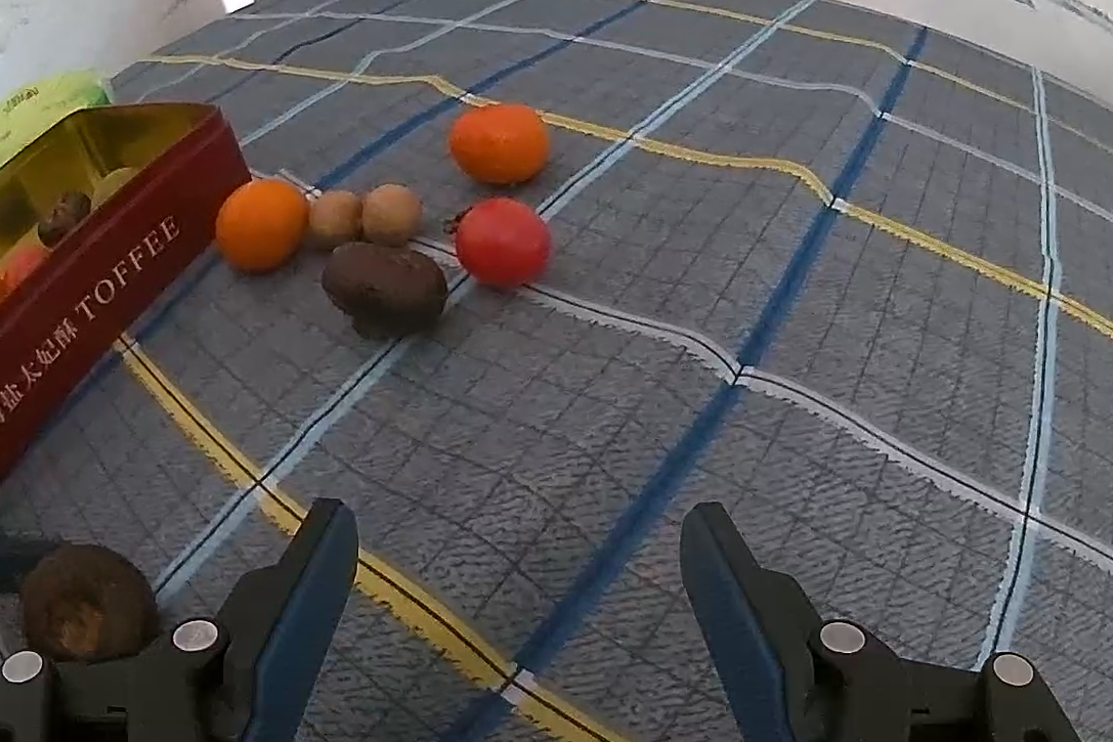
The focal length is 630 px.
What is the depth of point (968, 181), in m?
0.24
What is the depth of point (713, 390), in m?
0.18
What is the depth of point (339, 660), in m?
0.13
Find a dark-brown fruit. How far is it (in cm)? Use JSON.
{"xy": [89, 607], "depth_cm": 12.5}
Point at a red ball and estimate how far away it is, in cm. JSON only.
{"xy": [504, 247], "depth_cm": 20.5}
